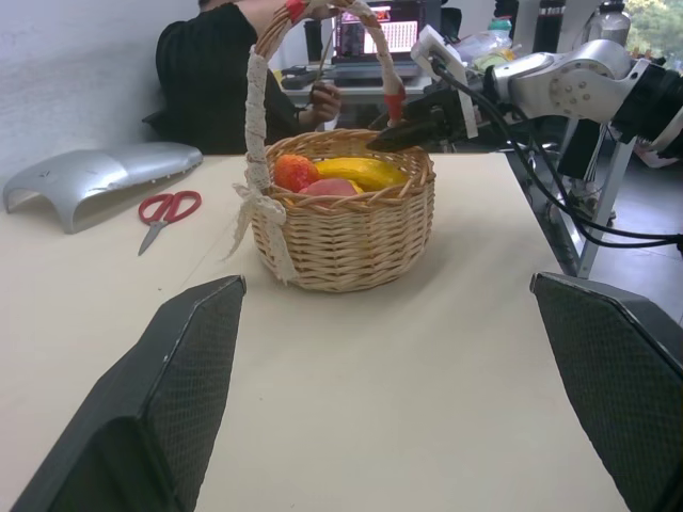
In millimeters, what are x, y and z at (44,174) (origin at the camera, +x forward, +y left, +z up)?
(667, 480, 133)

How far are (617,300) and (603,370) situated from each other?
1.3 centimetres

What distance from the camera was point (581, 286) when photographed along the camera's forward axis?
0.280ft

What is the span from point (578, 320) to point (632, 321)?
1.5cm

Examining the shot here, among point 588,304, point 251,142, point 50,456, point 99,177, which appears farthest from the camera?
point 99,177

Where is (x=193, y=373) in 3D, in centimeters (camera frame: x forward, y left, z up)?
(6.9, 2.4, -1.9)

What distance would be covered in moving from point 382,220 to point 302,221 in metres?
0.07

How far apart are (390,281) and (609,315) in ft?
1.19

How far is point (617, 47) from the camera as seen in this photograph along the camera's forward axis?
363 millimetres

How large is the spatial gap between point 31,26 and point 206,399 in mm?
952

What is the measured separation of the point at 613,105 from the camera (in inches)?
14.33

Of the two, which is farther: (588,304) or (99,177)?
(99,177)

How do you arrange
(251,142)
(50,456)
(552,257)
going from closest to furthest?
(50,456) → (251,142) → (552,257)

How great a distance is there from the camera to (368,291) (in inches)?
17.20

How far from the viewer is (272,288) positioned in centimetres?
45.0

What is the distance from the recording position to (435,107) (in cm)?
41.6

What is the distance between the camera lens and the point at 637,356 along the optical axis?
0.219 ft

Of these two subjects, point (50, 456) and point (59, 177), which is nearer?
point (50, 456)

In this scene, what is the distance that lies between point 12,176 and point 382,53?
67.6 cm

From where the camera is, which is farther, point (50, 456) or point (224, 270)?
point (224, 270)

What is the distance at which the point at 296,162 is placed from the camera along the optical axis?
454mm

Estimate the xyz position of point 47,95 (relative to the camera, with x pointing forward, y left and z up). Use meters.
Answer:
(0.762, 0.542, 0.298)

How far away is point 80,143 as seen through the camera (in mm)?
822
